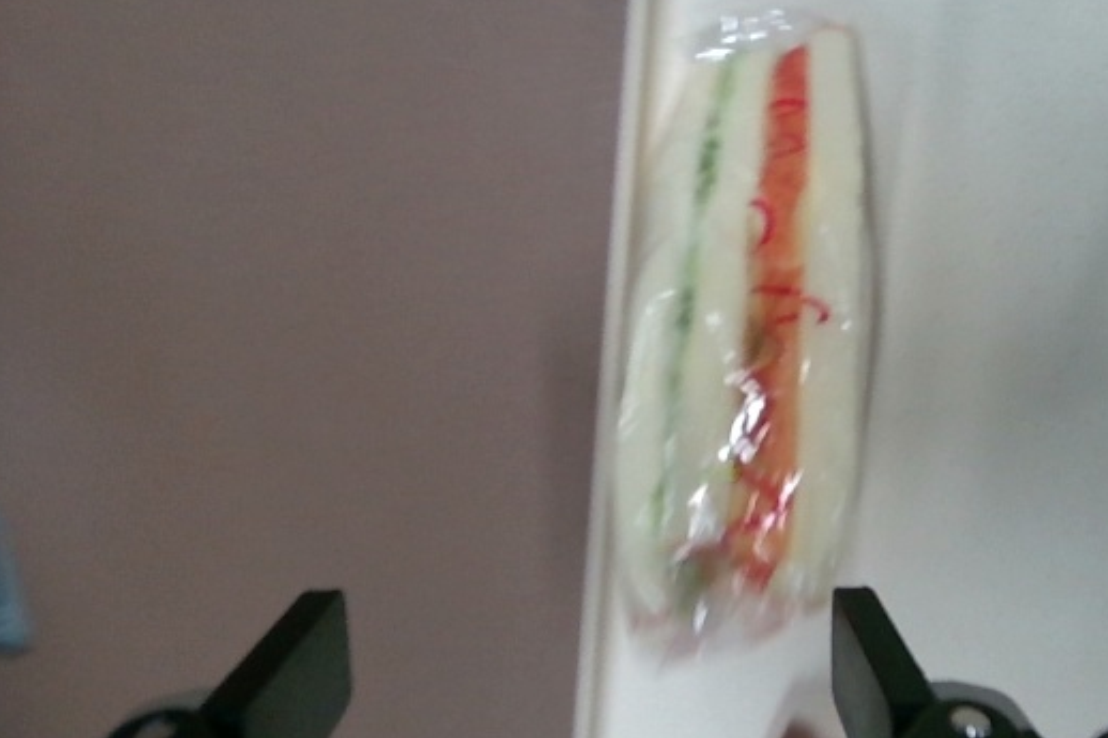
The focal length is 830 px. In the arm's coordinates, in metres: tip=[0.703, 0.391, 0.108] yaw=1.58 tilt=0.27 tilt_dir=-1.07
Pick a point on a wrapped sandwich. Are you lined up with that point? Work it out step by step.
Wrapped sandwich: at (745, 345)
Going straight down, the gripper lands at: (692, 414)
Offset right in the image ≈ 0.015 m
Offset up in the image ≈ 0.022 m
Image right, in the arm's axes = (cos(yaw), sin(yaw)) = (cos(1.58), sin(1.58)) = (-0.009, 1.000)
Image up, in the arm's axes = (-sin(yaw), cos(yaw)) = (-1.000, -0.009)
Move = offset right * image right + offset up * image up = 0.015 * (-0.009, 1.000) + 0.022 * (-1.000, -0.009) = (-0.022, 0.015) m
Target = tip + move = (0.703, 0.391) + (-0.022, 0.015) = (0.681, 0.406) m
Distance to move = sqrt((-0.022)^2 + 0.015^2) = 0.027 m
Lined up (within 0.02 m)? 0.027 >= 0.02, so no
